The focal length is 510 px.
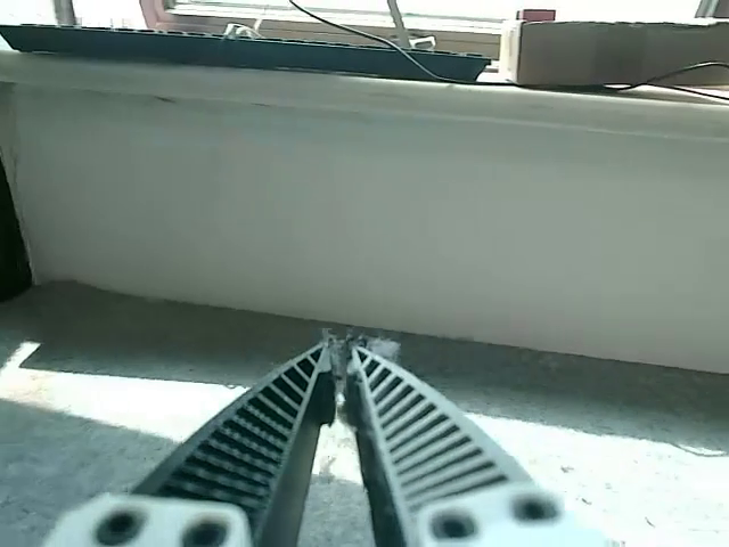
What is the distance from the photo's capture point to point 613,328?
1.755 ft

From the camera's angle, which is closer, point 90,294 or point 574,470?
point 574,470

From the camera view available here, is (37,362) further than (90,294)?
No

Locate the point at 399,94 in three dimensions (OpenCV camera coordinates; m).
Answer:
(0.029, -0.147, 0.426)

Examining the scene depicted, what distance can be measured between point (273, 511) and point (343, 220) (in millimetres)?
464

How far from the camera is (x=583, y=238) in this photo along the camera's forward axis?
19.92 inches

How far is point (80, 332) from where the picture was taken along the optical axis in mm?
517

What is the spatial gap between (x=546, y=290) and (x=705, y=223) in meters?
0.156

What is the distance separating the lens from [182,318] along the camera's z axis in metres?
0.549

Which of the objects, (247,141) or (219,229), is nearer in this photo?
(247,141)

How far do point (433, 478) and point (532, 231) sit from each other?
0.459 metres

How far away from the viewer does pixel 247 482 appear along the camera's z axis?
0.086 metres

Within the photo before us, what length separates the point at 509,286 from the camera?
0.529 m

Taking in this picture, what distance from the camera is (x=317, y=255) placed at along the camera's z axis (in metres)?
0.557

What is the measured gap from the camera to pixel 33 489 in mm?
351

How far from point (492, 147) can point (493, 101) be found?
69 mm

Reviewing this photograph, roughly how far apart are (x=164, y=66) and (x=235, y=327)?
10.08 inches

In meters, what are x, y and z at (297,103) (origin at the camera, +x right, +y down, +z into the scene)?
(-0.057, -0.144, 0.439)

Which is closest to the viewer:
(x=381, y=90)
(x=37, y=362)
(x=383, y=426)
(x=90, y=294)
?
(x=383, y=426)

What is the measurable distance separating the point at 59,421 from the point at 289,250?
262 millimetres

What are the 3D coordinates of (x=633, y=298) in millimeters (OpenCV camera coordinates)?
(270, 26, 517)

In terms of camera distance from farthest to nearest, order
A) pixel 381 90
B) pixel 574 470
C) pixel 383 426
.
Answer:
pixel 381 90
pixel 574 470
pixel 383 426

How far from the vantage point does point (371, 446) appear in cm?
9.6
